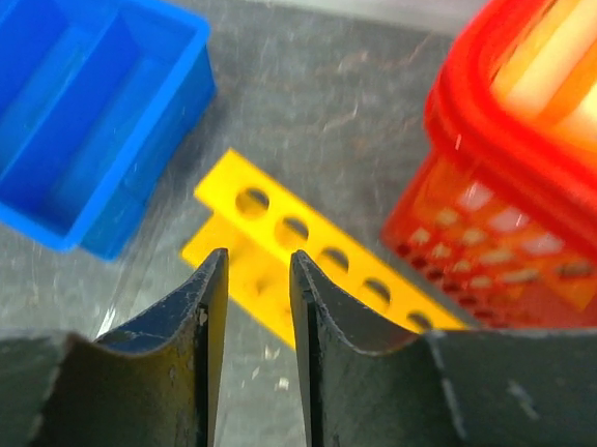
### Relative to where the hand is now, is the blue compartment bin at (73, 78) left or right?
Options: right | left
left

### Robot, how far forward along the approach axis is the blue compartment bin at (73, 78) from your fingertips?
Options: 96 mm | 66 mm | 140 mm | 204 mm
204 mm

